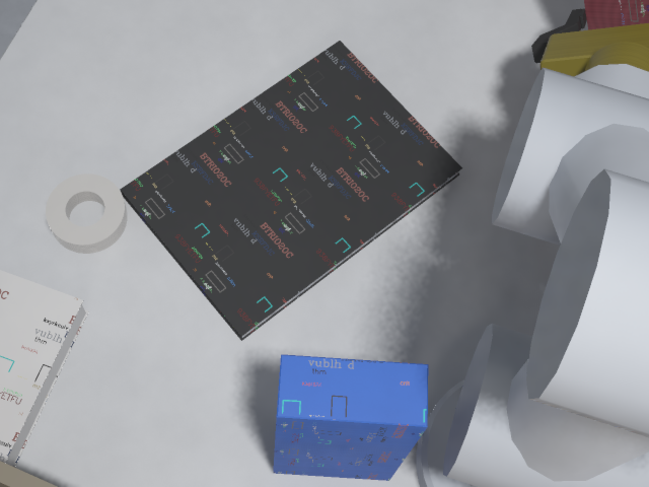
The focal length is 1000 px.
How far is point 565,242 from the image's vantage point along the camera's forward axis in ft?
1.544

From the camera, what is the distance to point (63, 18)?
91.7 centimetres

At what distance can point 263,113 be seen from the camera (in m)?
0.876

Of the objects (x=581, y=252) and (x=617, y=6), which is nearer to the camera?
(x=581, y=252)

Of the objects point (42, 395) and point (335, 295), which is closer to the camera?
point (42, 395)

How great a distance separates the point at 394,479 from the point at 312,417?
208mm

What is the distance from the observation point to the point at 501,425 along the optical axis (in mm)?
604

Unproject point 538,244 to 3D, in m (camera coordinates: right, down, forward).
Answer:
(0.183, 0.000, 0.858)

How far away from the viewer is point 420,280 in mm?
839

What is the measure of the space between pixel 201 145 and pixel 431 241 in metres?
0.213

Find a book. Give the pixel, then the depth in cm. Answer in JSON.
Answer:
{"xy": [290, 187], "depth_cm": 85.0}

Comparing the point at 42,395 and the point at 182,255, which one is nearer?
the point at 42,395

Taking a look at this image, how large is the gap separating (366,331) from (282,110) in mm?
210

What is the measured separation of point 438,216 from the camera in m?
0.862

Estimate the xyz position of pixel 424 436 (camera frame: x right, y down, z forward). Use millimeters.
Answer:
(75, 145, 756)

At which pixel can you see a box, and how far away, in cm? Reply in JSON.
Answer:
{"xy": [348, 416], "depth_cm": 59.4}

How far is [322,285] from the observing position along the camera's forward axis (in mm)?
832

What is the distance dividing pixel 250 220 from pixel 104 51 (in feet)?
0.715

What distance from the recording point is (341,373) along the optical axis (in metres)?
0.604
